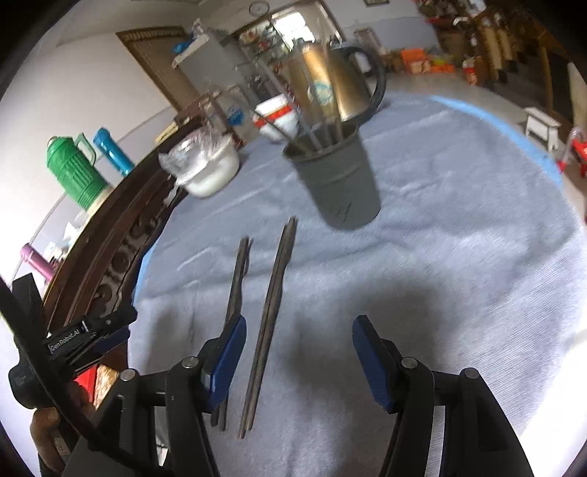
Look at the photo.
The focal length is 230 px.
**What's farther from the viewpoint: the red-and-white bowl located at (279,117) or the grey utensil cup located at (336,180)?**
red-and-white bowl

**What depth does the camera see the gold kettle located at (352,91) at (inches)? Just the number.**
13.9

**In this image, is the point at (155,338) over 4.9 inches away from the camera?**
yes

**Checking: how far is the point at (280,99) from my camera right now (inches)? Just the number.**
17.1

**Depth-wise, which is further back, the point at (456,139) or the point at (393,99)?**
point at (393,99)

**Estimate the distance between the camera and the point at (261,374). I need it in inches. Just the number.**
7.4

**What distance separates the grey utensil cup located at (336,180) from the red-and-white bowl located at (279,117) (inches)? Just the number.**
14.4

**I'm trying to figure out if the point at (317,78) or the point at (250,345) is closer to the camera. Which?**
point at (250,345)

